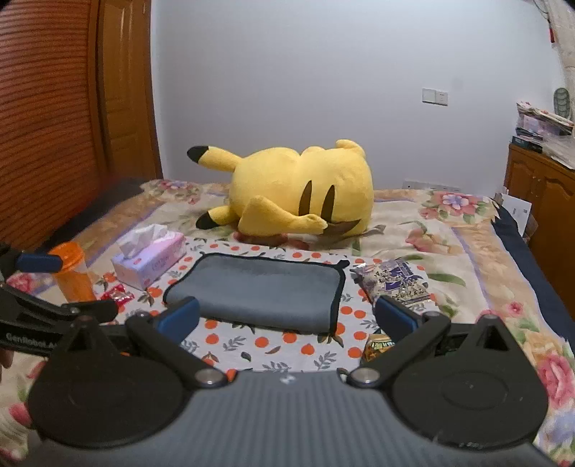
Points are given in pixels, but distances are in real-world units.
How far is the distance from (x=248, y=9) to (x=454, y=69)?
4.515 ft

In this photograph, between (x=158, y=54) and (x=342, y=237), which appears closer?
(x=342, y=237)

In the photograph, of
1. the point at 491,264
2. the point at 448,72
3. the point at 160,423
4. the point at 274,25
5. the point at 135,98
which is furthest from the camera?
the point at 135,98

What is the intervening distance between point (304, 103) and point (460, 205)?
3.739 feet

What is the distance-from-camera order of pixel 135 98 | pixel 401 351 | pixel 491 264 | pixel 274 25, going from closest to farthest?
1. pixel 401 351
2. pixel 491 264
3. pixel 274 25
4. pixel 135 98

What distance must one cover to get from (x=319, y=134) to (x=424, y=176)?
736 mm

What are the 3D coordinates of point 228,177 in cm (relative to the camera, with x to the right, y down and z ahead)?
(-44.0, -42.6, 187.4)

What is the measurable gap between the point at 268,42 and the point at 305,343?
1.718 meters

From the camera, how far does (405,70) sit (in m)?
1.267

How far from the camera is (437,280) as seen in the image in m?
0.500

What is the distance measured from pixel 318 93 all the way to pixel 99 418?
172.1 cm

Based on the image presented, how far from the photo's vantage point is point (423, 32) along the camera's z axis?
110.8 centimetres

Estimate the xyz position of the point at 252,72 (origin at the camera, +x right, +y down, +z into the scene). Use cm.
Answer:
(-23.9, -106.8, 148.6)

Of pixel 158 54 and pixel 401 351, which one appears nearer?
pixel 401 351

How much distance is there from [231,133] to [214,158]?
1.165 m

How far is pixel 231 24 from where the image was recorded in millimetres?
1338

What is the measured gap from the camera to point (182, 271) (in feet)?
1.756

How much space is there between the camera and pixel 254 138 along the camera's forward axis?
66.99 inches

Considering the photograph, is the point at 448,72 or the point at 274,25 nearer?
the point at 448,72

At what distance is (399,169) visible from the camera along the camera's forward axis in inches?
61.63

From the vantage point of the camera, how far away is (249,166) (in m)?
0.670

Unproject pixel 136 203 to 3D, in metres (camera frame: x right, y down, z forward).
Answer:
(-0.562, -0.122, 0.861)

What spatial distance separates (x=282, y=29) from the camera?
1308mm
